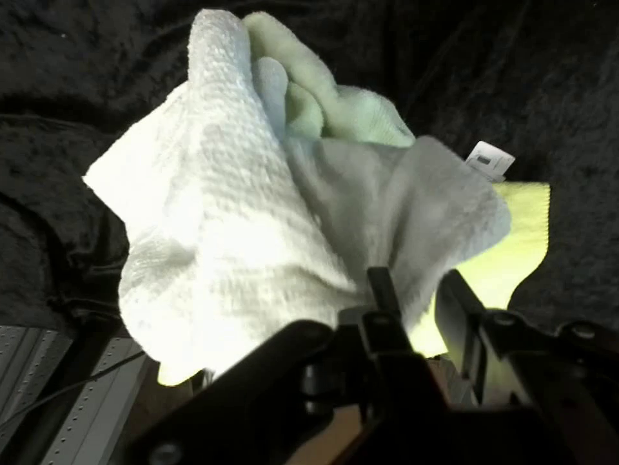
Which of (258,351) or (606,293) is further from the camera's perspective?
(606,293)

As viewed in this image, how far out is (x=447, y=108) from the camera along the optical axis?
12.92 inches

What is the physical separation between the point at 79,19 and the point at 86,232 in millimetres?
181

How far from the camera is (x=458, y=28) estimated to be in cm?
29.8

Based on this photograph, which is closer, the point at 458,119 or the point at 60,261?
the point at 458,119

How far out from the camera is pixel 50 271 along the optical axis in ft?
1.46

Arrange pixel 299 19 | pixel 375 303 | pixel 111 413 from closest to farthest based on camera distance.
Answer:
pixel 375 303
pixel 299 19
pixel 111 413

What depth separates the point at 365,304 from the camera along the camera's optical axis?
0.16 m

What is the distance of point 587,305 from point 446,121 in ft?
0.76

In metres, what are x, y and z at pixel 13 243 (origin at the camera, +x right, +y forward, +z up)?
(-0.268, 0.442, -0.010)

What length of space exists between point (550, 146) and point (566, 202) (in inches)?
2.09

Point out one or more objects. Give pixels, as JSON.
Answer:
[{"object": "white cloth", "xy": [224, 193]}]

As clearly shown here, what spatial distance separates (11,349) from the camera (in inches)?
44.56

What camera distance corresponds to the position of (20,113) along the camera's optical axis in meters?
0.37

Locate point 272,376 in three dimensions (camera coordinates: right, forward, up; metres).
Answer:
(-0.008, 0.102, -0.031)

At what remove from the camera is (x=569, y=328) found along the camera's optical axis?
119 mm

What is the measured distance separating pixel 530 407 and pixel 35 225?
17.40 inches

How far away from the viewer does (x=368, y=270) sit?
0.16 metres
